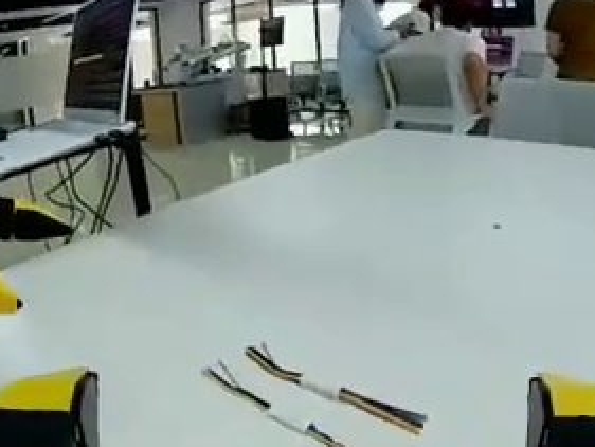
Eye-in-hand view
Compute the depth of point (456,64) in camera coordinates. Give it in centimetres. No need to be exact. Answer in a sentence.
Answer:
From where the picture was taken, point (456,64) is about 225 cm away.
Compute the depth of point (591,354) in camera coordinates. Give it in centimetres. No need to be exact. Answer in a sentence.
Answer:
From where the picture was taken, point (591,354) is about 31 cm away.
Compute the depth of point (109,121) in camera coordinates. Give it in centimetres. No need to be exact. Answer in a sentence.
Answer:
From where the picture was taken, point (109,121) is about 65 cm away.
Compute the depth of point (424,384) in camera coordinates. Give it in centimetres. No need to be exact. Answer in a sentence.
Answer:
From where the picture was taken, point (424,384) is about 31 cm away.
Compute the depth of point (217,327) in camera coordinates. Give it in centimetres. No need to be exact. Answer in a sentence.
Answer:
From where the picture was taken, point (217,327) is about 41 cm away.
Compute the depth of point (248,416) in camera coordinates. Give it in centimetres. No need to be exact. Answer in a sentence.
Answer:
From where the picture was taken, point (248,416) is about 30 cm away.
